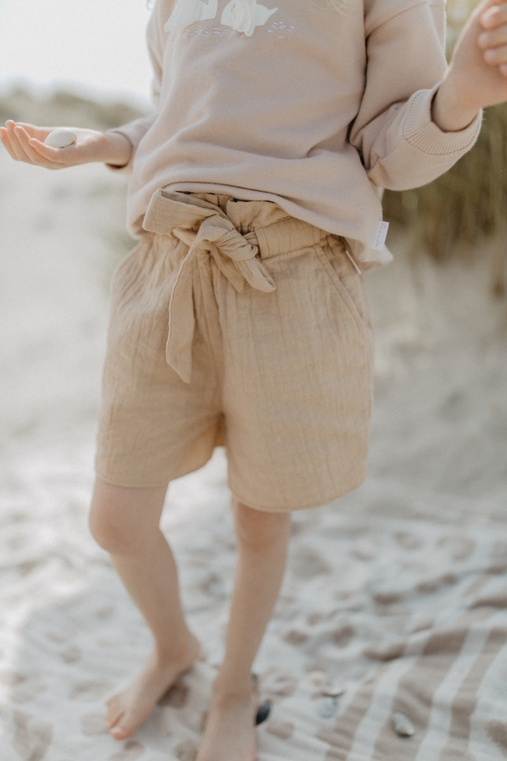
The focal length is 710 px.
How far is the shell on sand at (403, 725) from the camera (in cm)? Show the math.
Endpoints: (403, 713), (403, 738)
True size ≈ 4.4 cm
Size in pixels = 738 - 713 = 25 px
Distance = focal length × true size / size in pixels = 710 × 4.4 / 25 = 125.0 cm
